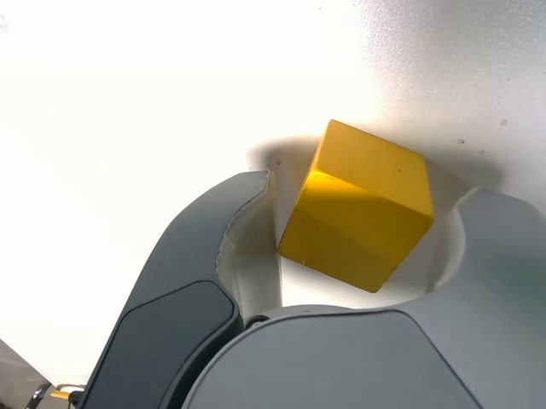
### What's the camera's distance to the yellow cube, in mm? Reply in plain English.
It's roughly 101 mm from the lens.

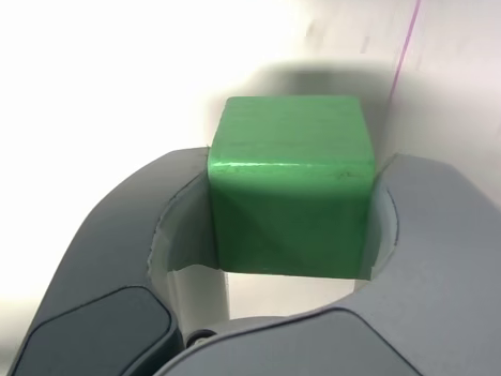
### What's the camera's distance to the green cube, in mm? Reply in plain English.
It's roughly 99 mm from the lens.

